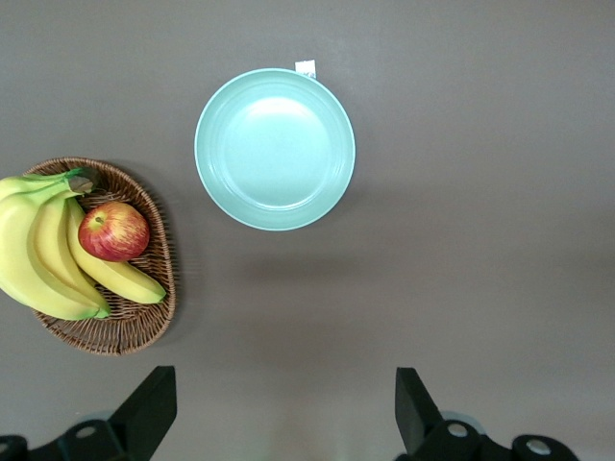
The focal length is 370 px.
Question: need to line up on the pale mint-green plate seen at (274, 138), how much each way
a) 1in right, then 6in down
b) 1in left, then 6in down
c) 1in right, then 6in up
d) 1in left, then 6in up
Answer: d) 1in left, then 6in up

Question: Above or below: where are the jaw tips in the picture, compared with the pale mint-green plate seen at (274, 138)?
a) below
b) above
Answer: a) below

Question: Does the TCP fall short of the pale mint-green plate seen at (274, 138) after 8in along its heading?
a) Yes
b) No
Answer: a) Yes

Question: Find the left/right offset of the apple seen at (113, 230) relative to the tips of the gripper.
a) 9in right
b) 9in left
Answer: b) 9in left

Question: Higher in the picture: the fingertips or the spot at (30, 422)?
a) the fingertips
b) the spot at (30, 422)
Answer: a) the fingertips

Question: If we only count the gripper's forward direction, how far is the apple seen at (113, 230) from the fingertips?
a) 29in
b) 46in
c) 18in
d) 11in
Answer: d) 11in

